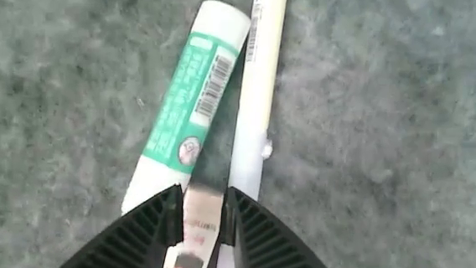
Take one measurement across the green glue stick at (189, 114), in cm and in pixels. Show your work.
Physical span ≈ 1.9 cm
Endpoints: (162, 103), (210, 123)
Span in the image = √((210 - 162)² + (123 - 103)²) = 52 px
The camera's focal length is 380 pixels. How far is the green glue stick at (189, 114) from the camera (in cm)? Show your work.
Depth = focal length · physical span / span in the image = 380 · 1.9 / 52 = 13.9 cm
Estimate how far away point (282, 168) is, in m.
0.152
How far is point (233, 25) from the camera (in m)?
0.136
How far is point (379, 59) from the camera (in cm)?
15.1
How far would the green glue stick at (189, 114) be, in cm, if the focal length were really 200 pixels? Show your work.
Depth = focal length · physical span / span in the image = 200 · 1.9 / 52 = 7.3 cm
